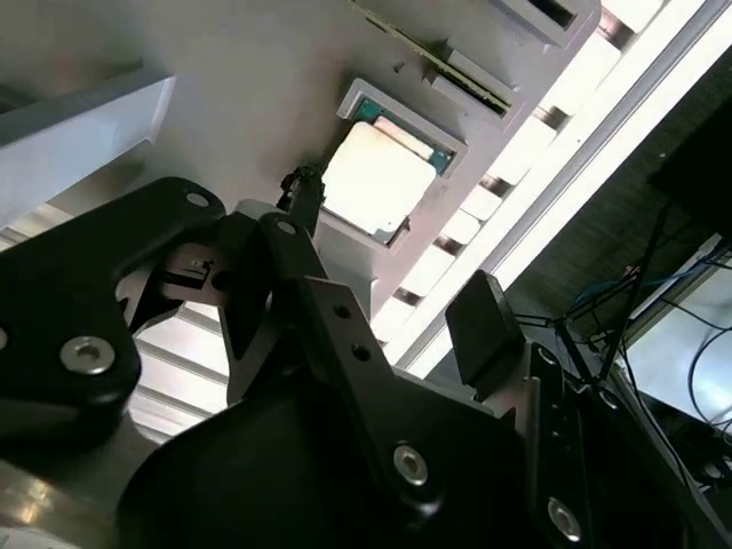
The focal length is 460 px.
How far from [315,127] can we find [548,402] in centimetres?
15.6

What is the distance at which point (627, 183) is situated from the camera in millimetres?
1088

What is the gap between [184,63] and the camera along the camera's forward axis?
0.19 m

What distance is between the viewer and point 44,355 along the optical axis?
0.06m

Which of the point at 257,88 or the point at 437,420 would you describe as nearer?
the point at 437,420

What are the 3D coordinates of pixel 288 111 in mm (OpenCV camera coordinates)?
(-34, -71, 202)

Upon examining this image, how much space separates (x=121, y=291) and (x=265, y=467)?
0.04m

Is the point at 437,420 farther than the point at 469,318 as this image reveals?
No

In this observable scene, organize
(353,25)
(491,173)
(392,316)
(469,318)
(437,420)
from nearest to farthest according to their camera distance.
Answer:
(437,420)
(469,318)
(353,25)
(491,173)
(392,316)

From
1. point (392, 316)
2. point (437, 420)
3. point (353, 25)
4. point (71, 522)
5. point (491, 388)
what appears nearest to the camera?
point (71, 522)

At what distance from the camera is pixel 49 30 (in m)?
0.19

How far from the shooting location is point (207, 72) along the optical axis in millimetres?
194

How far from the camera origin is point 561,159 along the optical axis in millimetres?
218

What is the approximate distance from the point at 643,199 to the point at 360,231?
1137 millimetres

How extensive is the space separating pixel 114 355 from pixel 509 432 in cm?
7.2

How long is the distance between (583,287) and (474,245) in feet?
3.78

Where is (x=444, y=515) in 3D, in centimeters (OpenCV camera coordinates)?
(1.2, 3.5, 6.5)

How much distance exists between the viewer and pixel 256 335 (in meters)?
0.10

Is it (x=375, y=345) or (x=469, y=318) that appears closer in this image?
(x=375, y=345)

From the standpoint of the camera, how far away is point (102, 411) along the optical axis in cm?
6.0

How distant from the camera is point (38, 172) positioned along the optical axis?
0.13 m

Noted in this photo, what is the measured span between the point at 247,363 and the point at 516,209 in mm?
174

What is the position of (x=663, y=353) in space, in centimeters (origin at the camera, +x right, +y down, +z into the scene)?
(80.1, 22.2, 120.0)
